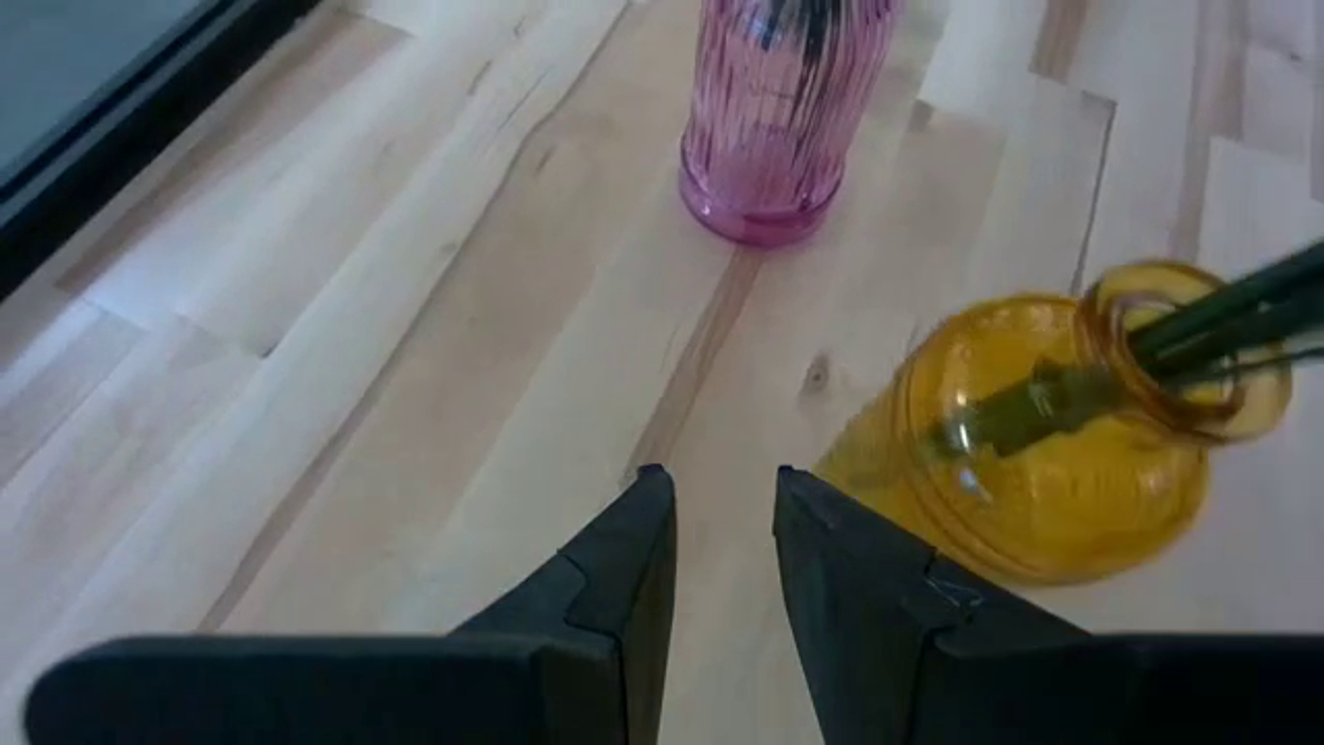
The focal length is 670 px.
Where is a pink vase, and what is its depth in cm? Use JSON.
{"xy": [793, 52], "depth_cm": 19.6}
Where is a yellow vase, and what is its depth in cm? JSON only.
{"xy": [1056, 510], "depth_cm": 13.8}
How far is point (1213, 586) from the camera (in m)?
0.218
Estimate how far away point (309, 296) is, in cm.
24.6
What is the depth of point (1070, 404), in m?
0.134
